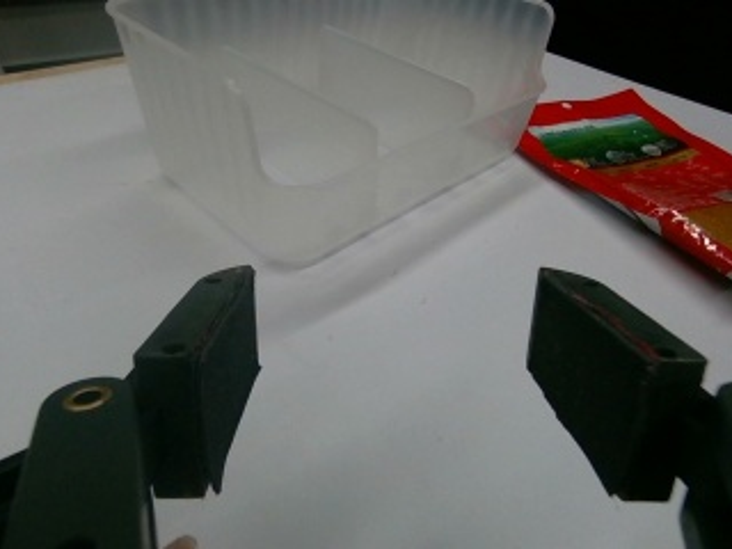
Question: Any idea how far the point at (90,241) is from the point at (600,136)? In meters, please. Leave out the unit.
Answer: 0.356

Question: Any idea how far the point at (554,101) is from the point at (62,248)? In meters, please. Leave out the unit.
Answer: 0.400

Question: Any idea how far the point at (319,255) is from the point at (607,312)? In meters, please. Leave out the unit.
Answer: 0.174

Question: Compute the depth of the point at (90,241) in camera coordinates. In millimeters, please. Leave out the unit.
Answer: 243

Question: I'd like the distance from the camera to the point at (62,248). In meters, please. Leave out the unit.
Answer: 0.238

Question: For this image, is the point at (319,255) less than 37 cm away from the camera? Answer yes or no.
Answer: Yes

